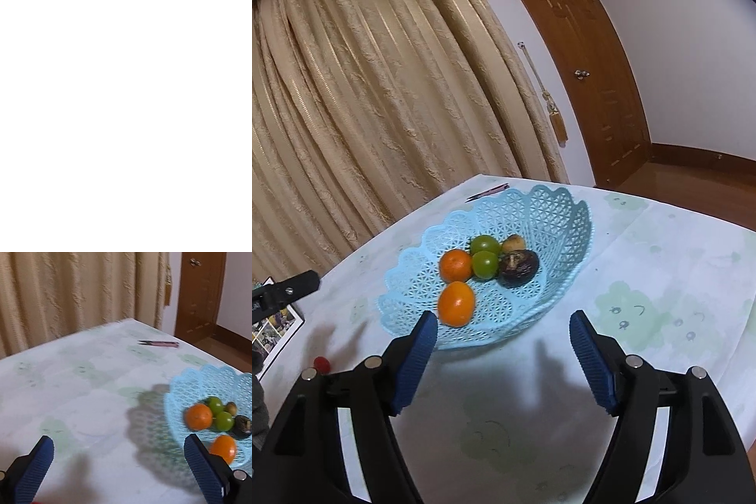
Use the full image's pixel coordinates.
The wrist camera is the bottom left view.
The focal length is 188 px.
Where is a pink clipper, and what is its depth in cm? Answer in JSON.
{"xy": [159, 343], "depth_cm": 46.2}
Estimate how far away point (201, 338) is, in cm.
216.7
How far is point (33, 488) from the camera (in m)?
0.077
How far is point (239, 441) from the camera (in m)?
0.230
